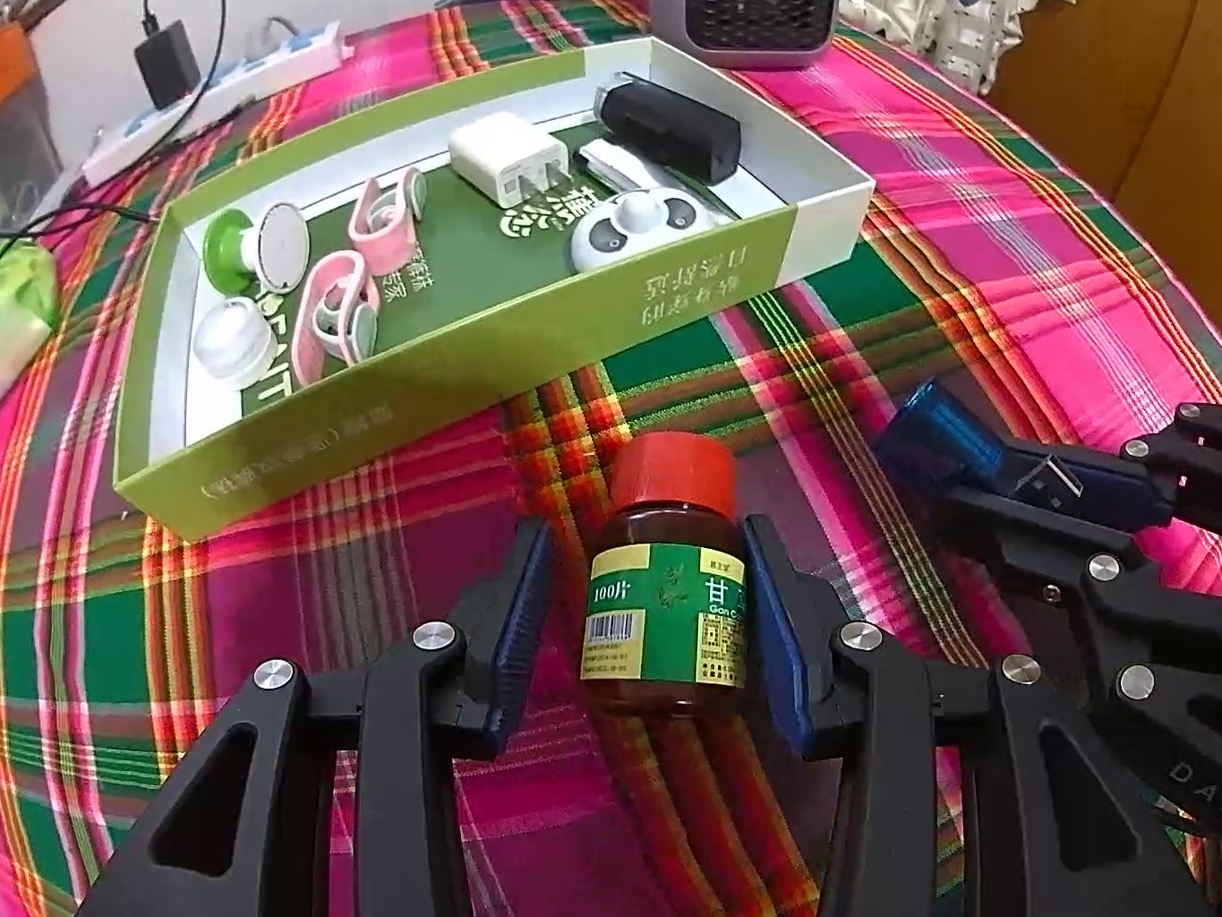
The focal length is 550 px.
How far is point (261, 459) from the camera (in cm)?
11.2
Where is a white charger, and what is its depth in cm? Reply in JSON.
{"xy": [500, 153], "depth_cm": 18.7}
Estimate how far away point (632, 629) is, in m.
0.09
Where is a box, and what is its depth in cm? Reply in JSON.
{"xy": [500, 319], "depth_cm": 12.3}
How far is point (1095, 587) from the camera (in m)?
0.07
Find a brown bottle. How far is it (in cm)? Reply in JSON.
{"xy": [665, 647], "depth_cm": 8.6}
